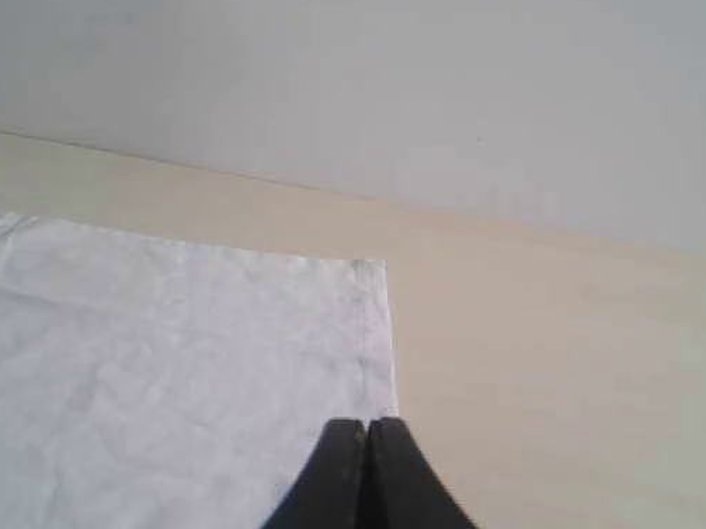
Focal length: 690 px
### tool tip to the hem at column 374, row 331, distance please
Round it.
About 35 cm.

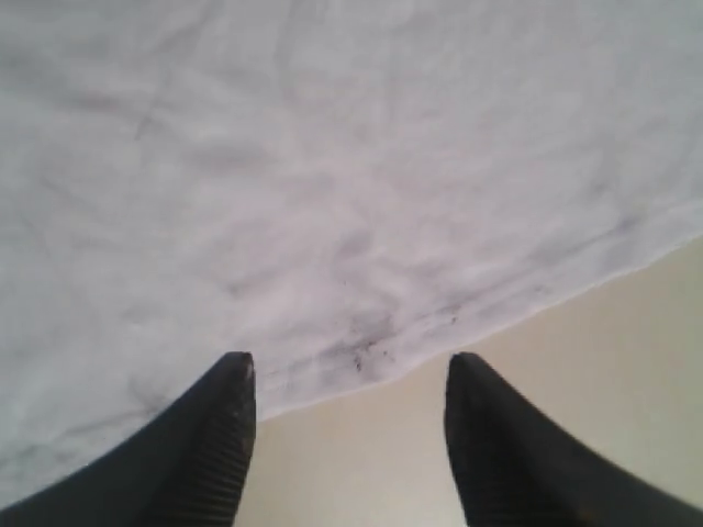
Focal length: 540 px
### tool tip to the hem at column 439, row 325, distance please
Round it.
About 15 cm.

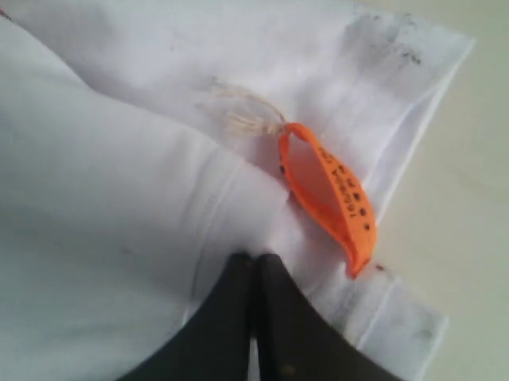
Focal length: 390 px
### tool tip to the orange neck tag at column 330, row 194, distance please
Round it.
About 4 cm.

